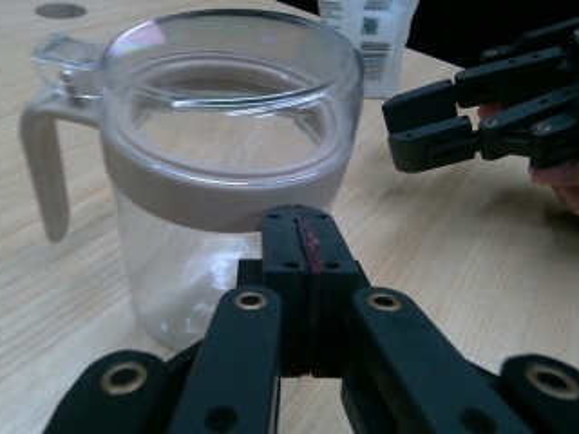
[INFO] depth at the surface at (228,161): 9.6cm
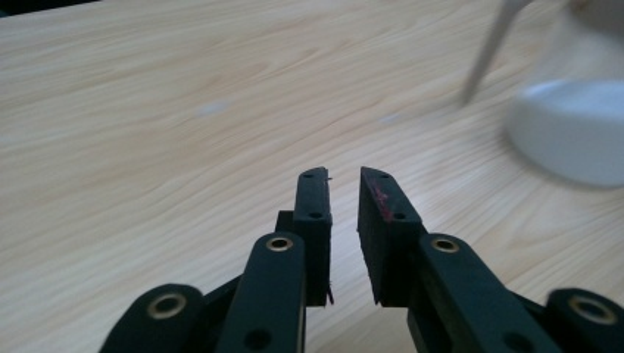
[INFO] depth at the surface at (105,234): 16.1cm
